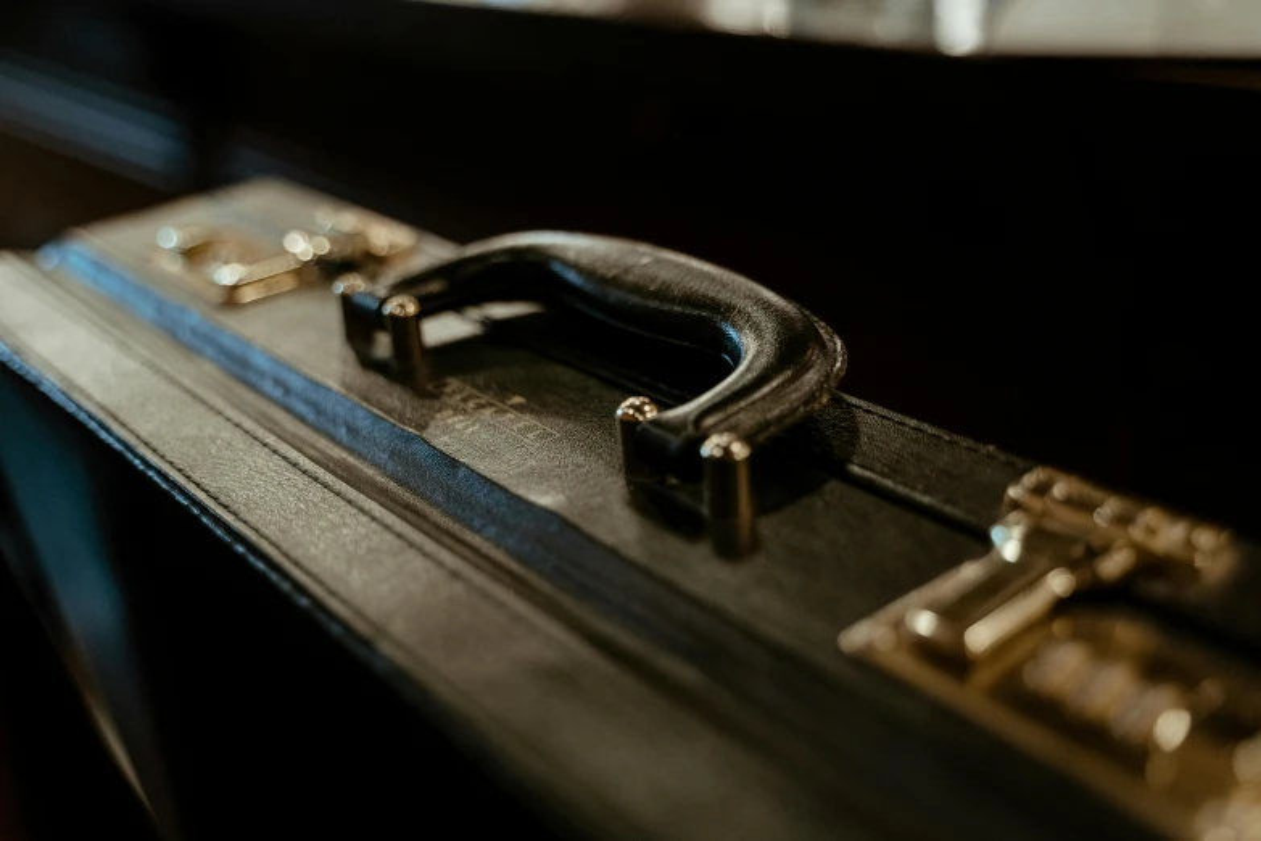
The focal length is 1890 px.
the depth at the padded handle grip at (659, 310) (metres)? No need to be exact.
0.43
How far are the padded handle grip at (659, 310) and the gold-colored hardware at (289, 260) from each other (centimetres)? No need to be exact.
15
